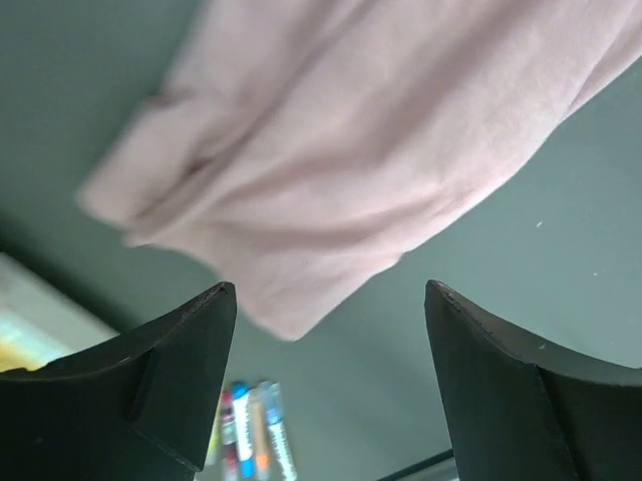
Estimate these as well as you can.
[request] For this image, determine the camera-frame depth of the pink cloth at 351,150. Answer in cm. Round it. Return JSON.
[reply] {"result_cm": 20}
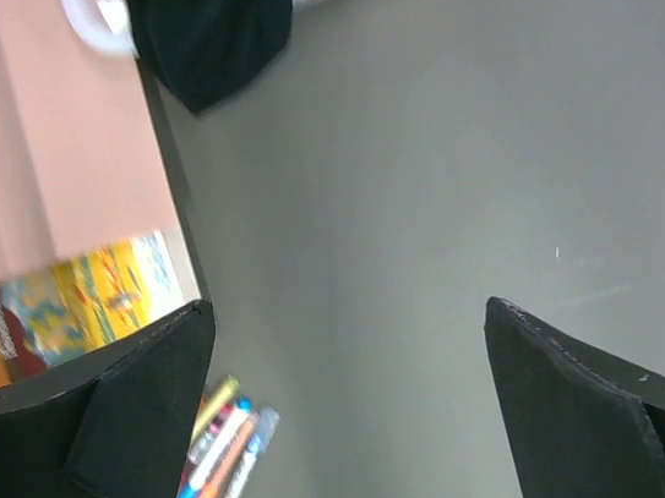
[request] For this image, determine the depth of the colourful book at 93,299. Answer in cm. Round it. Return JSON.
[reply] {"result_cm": 39}
